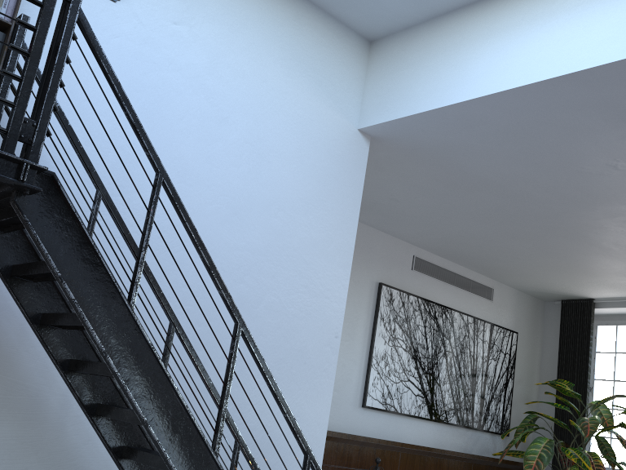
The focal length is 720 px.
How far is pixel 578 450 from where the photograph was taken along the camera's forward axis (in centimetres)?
749

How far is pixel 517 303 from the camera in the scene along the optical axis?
30.4ft

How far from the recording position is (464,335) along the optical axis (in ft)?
27.5

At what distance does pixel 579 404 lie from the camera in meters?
8.85

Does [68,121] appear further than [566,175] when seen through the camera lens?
No

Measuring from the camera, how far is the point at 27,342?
345 cm

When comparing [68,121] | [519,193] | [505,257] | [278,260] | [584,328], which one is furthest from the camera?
[584,328]

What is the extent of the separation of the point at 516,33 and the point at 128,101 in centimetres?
248

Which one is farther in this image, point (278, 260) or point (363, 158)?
point (363, 158)

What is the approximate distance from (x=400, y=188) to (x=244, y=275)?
227 centimetres

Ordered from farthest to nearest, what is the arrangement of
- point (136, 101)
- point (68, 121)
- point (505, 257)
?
point (505, 257) > point (136, 101) > point (68, 121)

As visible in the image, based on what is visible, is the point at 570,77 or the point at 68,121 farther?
the point at 570,77

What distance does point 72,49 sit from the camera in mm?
3730

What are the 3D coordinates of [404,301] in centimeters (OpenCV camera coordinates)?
(98, 71, 774)

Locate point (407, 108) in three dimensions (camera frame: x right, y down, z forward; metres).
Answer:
(0.63, -0.84, 4.82)

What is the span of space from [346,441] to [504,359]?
112 inches

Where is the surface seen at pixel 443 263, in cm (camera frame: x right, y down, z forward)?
(148, 33, 829)

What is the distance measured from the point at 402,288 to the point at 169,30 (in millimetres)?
4416

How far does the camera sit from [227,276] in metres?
4.27

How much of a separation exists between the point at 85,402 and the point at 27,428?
0.35 meters

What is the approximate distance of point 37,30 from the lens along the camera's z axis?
2.65 meters

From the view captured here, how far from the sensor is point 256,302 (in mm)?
4408

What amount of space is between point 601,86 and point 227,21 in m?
2.21
